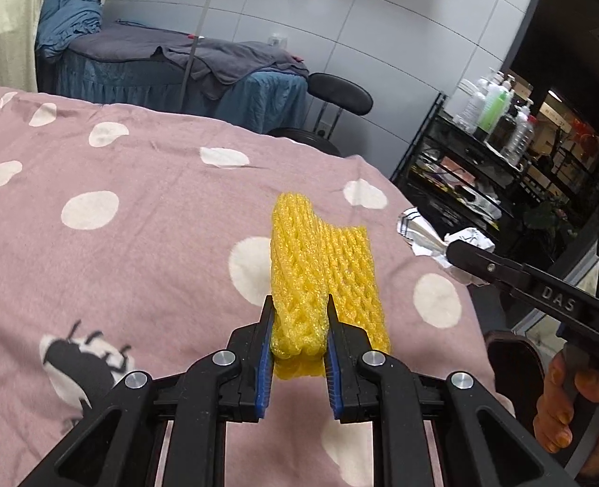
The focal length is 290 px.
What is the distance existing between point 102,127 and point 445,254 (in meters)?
0.501

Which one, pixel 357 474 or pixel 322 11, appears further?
pixel 322 11

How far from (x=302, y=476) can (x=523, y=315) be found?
1.889m

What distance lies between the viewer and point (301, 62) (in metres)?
1.150

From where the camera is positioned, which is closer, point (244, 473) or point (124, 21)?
point (244, 473)

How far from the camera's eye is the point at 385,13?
96.3 cm

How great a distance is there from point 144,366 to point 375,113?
53.81 inches

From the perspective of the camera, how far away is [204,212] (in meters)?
0.292

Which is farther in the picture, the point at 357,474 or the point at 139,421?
the point at 357,474

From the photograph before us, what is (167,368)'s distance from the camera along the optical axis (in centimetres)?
16.9

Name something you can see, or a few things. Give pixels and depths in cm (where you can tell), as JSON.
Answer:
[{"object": "pink dotted bedspread", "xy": [109, 291], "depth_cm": 19.6}, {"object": "yellow foam net", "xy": [320, 277]}]

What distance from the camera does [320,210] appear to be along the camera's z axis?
342 millimetres

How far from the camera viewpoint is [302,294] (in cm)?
11.2

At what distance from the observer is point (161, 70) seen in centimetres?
77.1

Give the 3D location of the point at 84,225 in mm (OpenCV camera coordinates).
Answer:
(-217, -15, 234)

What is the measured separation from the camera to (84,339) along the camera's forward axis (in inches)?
6.22

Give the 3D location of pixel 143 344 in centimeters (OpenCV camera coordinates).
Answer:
(-11.1, 7.3, 17.7)

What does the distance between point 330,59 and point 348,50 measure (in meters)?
0.102
